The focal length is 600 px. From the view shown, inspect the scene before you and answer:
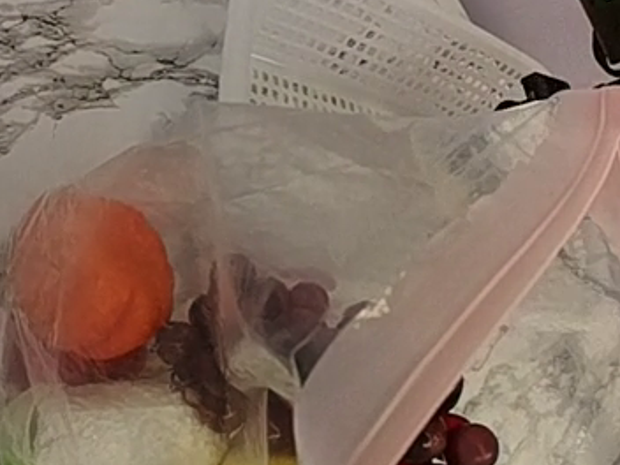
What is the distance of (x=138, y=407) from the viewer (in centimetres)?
22.9

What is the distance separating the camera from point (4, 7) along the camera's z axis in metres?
0.375

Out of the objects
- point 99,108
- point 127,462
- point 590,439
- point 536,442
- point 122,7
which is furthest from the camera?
point 590,439

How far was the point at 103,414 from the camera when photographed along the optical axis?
8.79 inches

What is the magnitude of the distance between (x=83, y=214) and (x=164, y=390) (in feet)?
0.273

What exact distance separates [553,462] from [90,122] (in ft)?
1.625

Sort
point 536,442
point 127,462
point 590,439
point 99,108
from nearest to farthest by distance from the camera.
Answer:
point 127,462, point 99,108, point 536,442, point 590,439

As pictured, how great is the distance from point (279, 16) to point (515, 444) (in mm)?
419

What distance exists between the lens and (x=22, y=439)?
21.7 cm

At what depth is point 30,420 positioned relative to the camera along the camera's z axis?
8.52 inches

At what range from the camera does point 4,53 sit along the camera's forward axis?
36.6 centimetres

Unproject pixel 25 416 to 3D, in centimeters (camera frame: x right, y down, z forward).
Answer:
(-11.6, 7.6, 21.8)

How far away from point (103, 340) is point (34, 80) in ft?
0.746

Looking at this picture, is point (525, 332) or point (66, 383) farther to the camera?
point (525, 332)

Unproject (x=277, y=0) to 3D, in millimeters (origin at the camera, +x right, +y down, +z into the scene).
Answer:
(-26, -183, 446)

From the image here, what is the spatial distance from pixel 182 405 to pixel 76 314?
0.190 ft

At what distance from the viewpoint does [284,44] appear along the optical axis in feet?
1.564

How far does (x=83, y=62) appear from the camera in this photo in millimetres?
398

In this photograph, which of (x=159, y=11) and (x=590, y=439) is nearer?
(x=159, y=11)

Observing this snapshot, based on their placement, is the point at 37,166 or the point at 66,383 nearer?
the point at 66,383

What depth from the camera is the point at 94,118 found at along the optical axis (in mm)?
388

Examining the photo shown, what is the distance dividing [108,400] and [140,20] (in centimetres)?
31.7

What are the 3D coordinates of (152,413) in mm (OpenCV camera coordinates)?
(-64, 74, 230)
